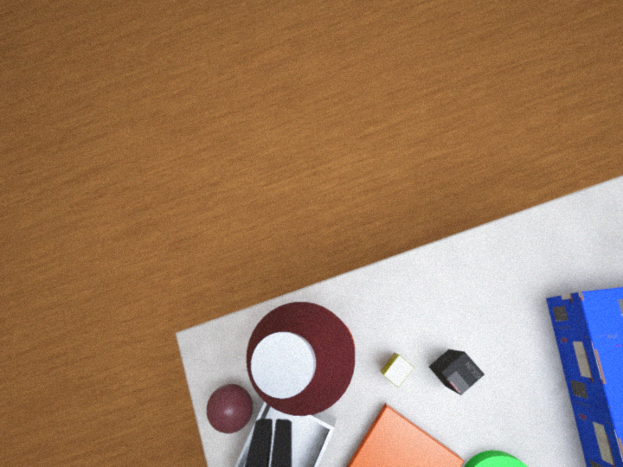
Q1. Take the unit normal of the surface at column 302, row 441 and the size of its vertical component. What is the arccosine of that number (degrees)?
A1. 0°

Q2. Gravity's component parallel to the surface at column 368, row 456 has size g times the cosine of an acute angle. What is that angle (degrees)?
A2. 90°

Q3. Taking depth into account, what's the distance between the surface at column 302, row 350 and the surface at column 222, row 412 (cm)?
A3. 21 cm

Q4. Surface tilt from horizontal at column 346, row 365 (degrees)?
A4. 64°

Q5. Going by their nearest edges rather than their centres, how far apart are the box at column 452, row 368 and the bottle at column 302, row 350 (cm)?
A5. 7 cm

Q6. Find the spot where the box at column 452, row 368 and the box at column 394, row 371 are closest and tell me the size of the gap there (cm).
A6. 2 cm

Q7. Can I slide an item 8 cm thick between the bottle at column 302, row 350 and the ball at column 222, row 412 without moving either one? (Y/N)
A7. N

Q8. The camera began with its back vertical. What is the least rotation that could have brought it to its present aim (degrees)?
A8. 75°

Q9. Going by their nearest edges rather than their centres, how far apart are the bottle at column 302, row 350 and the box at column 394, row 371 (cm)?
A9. 3 cm

